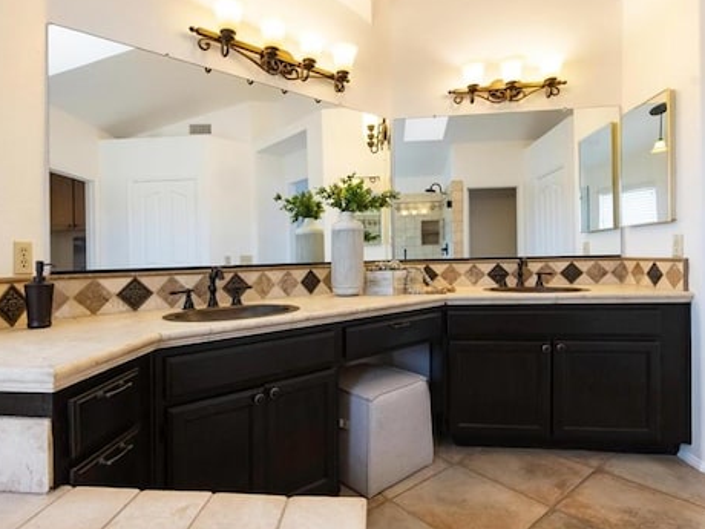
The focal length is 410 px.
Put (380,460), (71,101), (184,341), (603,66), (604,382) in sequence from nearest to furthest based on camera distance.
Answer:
(184,341) → (71,101) → (380,460) → (604,382) → (603,66)

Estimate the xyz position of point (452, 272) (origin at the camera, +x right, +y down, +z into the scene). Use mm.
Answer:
(612, 49, 2666)

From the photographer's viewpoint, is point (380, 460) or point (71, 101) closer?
point (71, 101)

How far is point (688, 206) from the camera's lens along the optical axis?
2170 millimetres

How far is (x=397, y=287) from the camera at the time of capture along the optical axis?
2183 mm

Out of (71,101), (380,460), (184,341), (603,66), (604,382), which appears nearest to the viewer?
(184,341)

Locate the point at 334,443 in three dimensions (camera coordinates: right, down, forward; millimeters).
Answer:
(-78, 715, 1641)

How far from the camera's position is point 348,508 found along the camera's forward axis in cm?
67

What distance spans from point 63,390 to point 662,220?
270 centimetres

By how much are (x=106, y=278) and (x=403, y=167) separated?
183 centimetres

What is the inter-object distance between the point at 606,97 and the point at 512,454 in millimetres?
2161

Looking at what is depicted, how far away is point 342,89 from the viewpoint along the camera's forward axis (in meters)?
2.40

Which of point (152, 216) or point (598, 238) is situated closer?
point (152, 216)

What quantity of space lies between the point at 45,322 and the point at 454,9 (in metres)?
2.82

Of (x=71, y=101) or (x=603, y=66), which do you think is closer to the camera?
(x=71, y=101)

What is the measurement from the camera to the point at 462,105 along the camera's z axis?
2705 mm

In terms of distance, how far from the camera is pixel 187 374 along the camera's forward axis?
3.96 ft

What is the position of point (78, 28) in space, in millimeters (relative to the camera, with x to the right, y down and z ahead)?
(-1041, -896, 1466)

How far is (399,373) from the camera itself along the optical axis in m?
2.06

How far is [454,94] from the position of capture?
2686mm

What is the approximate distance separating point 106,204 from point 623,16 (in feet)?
10.1

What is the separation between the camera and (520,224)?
8.93ft

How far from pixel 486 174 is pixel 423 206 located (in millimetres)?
445
